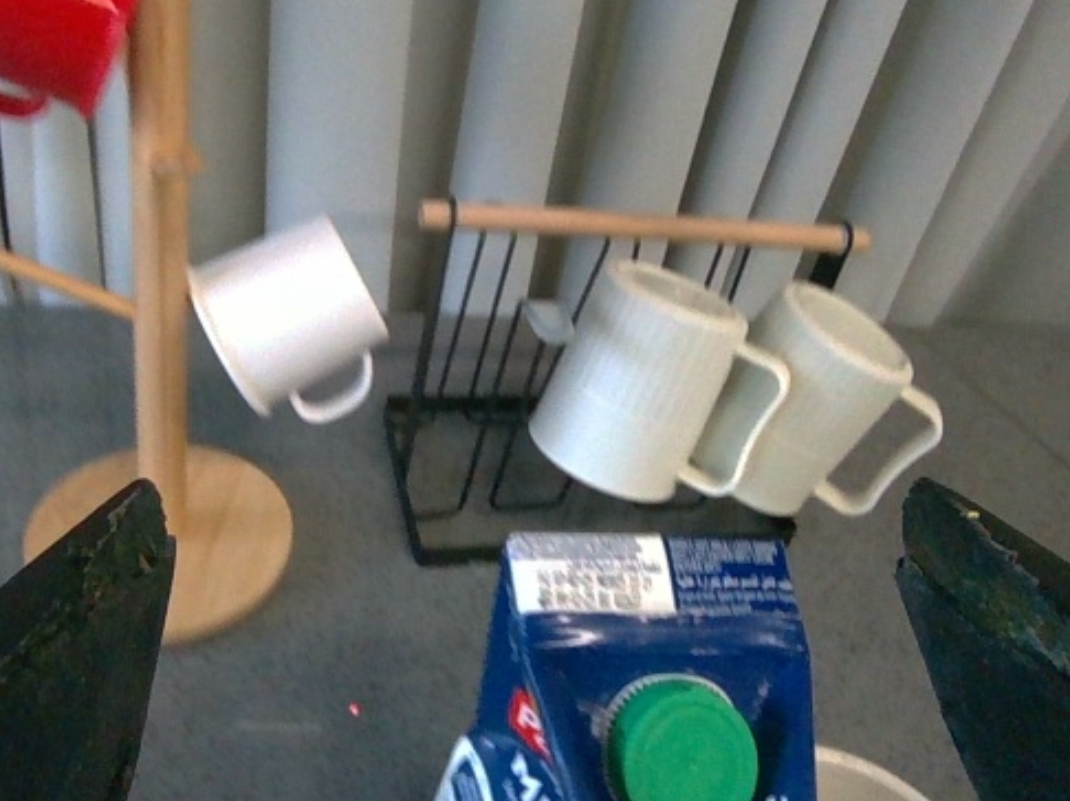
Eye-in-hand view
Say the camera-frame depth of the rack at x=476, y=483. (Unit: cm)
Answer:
~51.8 cm.
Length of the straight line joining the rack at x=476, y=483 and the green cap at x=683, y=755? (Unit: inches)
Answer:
~13.4 in.
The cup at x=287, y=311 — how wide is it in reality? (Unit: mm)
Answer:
~67 mm.
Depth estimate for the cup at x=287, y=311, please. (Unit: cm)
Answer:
~36.8 cm.
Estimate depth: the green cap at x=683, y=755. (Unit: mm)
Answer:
~180 mm.
